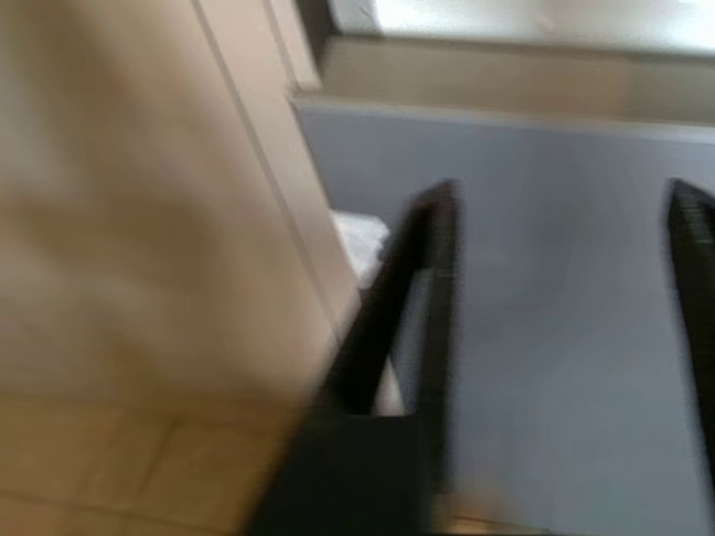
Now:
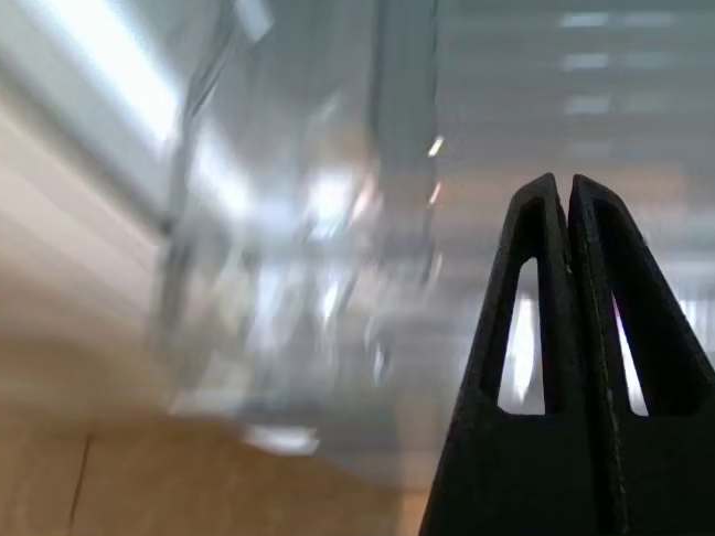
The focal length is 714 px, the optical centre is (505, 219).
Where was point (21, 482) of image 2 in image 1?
[105, 450]
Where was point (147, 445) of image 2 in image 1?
[223, 434]
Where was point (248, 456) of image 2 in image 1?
hidden
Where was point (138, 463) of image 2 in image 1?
[211, 451]
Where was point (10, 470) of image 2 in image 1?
[98, 437]
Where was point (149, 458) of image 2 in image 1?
[222, 447]
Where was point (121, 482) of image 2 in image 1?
[192, 466]
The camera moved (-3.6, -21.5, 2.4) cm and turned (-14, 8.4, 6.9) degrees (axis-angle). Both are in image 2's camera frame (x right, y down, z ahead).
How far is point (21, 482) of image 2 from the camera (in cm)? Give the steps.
Match in image 1: (105, 450)
Lens distortion: too large to triangulate
Estimated depth ≈ 105.7 cm
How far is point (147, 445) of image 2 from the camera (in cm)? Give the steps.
Match in image 1: (223, 434)
Lens distortion: small
Corrected for the turn = (223, 434) rotated by (14, -8.4, -6.9) degrees = (130, 300)
Parallax in y = 300 - 445 = -145 px
Pixels from centre = 300 - 219 = 81 px
Depth = (focal length · move down - pixels from centre · move ahead) / parallax = (714 · (-21.5) - 81 · 2.4) / (-145) = (-15351 - 194.4) / (-145) = -15545.4 / (-145) = 107.2 cm
